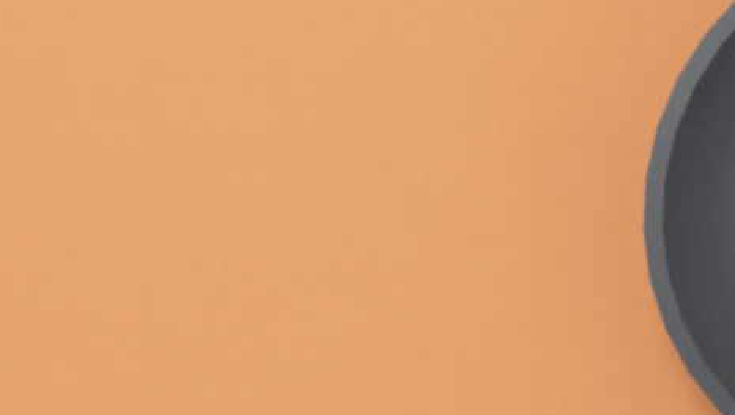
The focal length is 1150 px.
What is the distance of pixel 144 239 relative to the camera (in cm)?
21.5

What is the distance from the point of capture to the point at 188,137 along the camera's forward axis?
212 mm

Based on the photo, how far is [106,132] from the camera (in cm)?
21.4

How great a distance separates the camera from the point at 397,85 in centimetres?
20.6

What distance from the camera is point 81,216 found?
0.709 feet

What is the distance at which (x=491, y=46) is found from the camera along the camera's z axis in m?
0.203
